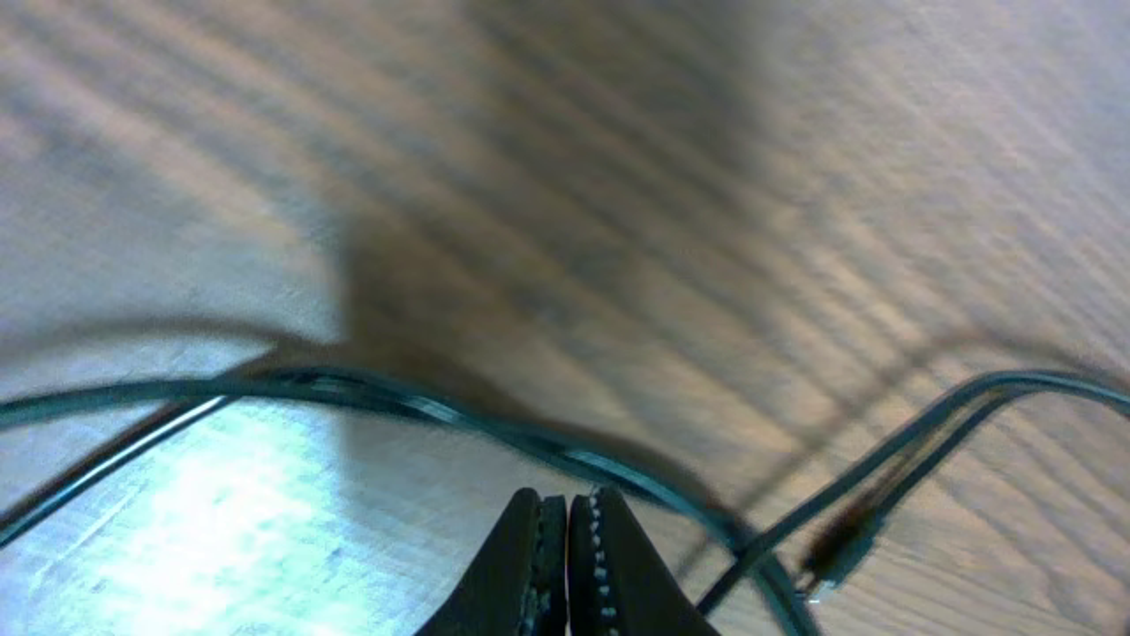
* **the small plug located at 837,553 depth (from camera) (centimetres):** 16.8
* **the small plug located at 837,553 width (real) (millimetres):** 14
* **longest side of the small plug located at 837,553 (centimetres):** 3.1
